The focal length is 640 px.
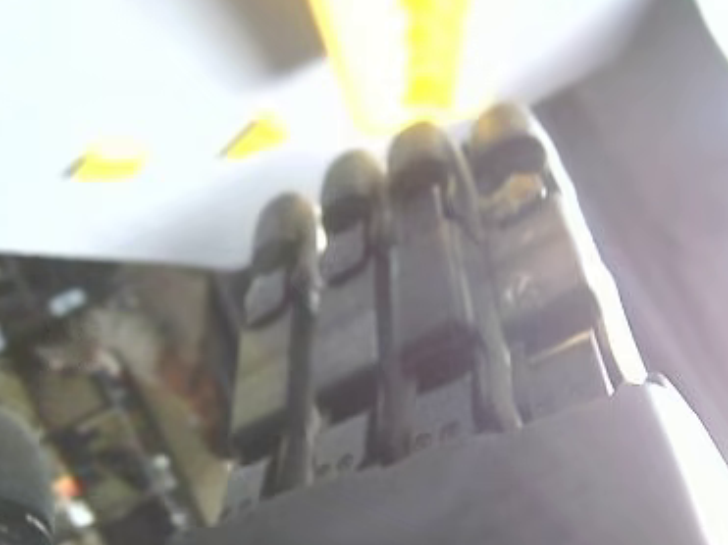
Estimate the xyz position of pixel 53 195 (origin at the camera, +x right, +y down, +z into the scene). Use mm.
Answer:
(-178, -44, 374)

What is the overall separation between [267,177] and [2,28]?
27.2cm

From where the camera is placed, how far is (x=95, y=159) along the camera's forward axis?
1.202 feet

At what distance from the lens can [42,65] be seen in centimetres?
28.7

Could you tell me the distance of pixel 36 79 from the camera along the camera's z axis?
0.959 ft

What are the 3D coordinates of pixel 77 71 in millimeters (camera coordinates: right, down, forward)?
(-129, -89, 301)

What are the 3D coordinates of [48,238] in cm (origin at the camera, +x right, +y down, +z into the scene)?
(-20.1, -2.2, 41.0)

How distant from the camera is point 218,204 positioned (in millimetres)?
519

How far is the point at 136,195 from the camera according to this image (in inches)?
16.86

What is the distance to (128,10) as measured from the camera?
0.950ft

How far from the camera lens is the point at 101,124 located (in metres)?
0.34

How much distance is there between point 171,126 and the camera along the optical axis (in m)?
0.39

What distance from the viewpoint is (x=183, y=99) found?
36.9cm
